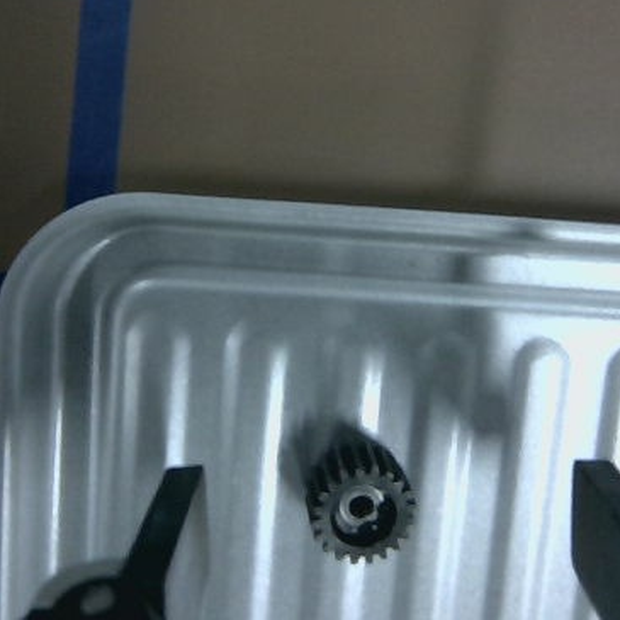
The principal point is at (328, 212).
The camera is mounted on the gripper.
Q: If the camera's axes are x right, y down, z forward, what are the coordinates of the small dark bearing gear relative to the camera, in centimetres?
A: (0.7, 5.7, 15.8)
